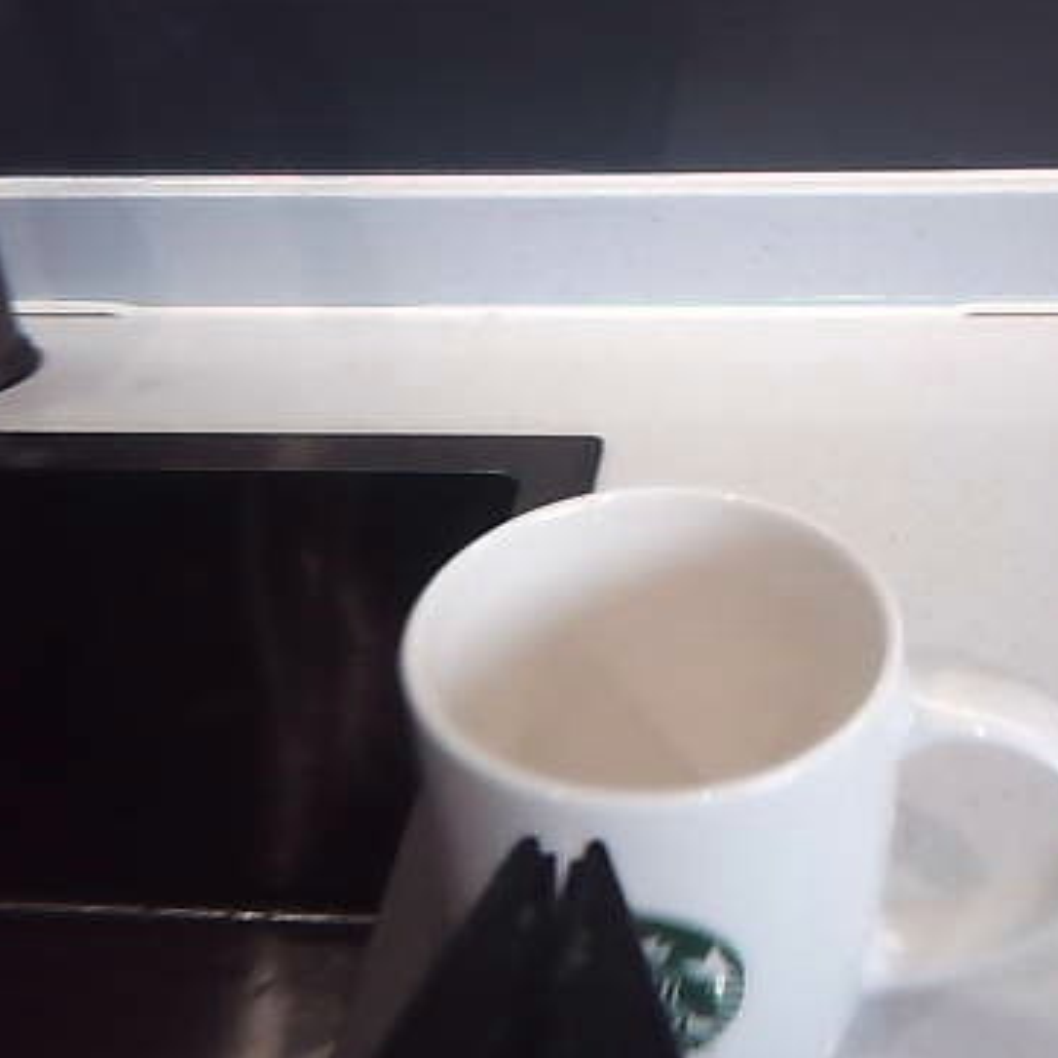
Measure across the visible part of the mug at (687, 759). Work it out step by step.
Physical span ≈ 12.7 cm
Edge pixels: (436, 573), (966, 967)
Apparent span = √((966 − 436)² + (967 − 573)²) = 660 px
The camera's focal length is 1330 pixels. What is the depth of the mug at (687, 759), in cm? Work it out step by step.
Depth = focal length × physical span ÷ apparent span = 1330 × 12.7 ÷ 660 = 25.6 cm
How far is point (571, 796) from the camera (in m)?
0.197
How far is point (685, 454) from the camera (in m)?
0.450
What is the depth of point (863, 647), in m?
0.229
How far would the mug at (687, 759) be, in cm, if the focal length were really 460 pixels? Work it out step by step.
Depth = focal length × physical span ÷ apparent span = 460 × 12.7 ÷ 660 = 8.9 cm
